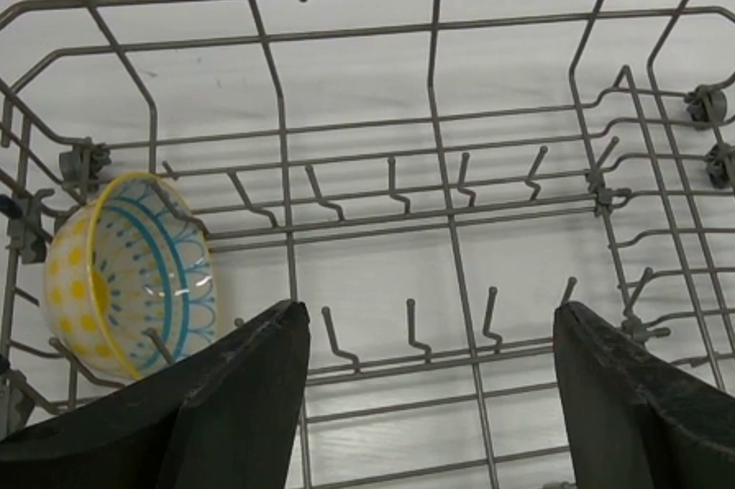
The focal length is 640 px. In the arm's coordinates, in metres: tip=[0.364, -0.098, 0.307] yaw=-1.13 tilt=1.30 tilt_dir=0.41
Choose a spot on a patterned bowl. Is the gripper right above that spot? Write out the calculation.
Patterned bowl: pixel (127, 266)
Spot straight below the gripper: (403, 439)
Offset right in the picture ≈ -0.169 m
Offset up in the picture ≈ 0.093 m
Picture right, in the arm's axes = (cos(yaw), sin(yaw)) = (cos(-1.13), sin(-1.13)) = (0.427, -0.904)
Picture up, in the arm's axes = (-sin(yaw), cos(yaw)) = (0.904, 0.427)
Move = offset right · picture right + offset up · picture up = -0.169 · (0.427, -0.904) + 0.093 · (0.904, 0.427) = (0.012, 0.192) m
Target = tip + move = (0.364, -0.098) + (0.012, 0.192) = (0.376, 0.094) m
Distance to move = √(0.012² + 0.192²) = 0.192 m
Lined up (within 0.02 m)? 0.192 ≥ 0.02, so no
